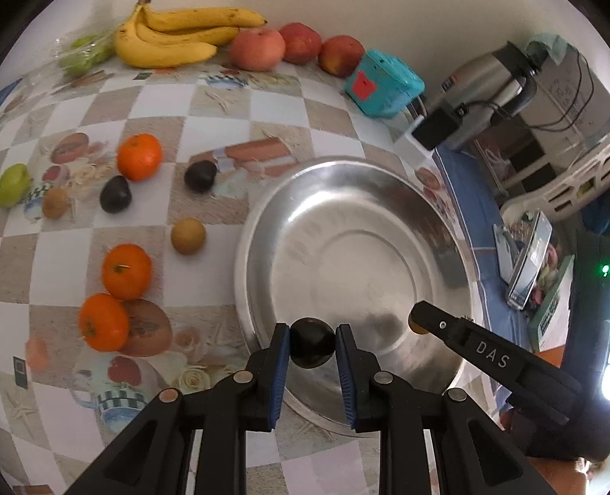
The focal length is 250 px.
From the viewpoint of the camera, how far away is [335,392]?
0.530ft

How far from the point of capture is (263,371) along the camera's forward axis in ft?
0.270

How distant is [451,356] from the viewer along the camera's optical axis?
0.630 ft

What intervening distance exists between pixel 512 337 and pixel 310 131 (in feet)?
1.448

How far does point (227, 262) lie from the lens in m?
0.175

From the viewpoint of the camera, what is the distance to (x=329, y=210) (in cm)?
22.2

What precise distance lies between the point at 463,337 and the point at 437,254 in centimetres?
16.1

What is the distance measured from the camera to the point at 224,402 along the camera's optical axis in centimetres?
6.3

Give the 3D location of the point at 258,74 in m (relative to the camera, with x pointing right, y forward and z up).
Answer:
(-0.062, 0.269, 0.234)

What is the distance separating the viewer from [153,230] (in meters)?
0.162

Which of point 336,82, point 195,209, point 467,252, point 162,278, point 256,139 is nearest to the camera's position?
point 162,278

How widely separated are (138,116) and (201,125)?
0.244ft

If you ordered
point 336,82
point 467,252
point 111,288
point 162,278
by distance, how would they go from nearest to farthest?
point 111,288 < point 162,278 < point 467,252 < point 336,82

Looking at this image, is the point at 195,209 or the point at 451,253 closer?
the point at 195,209

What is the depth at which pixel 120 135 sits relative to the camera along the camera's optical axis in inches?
6.83

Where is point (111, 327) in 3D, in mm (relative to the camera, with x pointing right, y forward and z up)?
(-113, 105, -44)

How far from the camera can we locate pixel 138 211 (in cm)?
16.1

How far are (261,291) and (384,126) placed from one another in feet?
0.999

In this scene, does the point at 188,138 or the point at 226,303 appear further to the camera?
the point at 188,138

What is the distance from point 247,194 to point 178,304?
104mm

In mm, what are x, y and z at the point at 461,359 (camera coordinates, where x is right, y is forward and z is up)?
(149, 183, -104)

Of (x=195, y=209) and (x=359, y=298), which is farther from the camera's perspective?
(x=359, y=298)

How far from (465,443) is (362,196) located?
222 mm
